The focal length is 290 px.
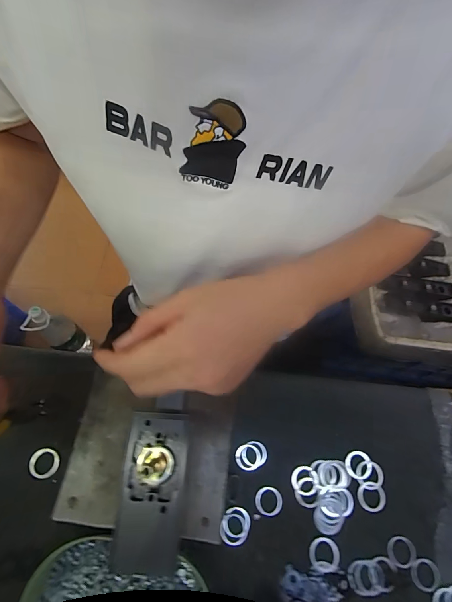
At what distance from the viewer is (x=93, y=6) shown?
0.498 feet

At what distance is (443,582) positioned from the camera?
0.890 ft

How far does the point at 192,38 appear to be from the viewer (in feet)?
0.498

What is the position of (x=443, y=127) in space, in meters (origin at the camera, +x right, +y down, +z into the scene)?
(0.150, -0.121, 0.204)

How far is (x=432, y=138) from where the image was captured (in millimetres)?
213

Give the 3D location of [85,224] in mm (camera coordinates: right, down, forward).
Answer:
(-470, -257, 990)

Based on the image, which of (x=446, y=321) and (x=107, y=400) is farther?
(x=446, y=321)

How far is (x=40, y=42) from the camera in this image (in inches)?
7.04

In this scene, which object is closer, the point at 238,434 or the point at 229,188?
the point at 229,188

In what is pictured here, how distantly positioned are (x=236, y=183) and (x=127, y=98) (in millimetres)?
87

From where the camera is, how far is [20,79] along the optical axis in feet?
0.691

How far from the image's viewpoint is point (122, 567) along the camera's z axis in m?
0.203

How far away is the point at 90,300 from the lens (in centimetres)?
101.9

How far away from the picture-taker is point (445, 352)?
503 mm

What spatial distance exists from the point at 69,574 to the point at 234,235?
1.054 feet

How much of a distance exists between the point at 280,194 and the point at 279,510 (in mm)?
289

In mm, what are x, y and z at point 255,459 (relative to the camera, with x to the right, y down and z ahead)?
(30, 162, 301)

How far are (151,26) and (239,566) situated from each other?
0.406 m

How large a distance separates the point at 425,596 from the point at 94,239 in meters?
1.098

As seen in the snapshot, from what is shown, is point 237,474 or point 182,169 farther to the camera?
point 237,474

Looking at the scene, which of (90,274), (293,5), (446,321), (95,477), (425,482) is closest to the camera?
(293,5)

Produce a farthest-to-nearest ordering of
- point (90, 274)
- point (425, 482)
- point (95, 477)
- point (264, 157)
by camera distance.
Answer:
point (90, 274), point (425, 482), point (95, 477), point (264, 157)
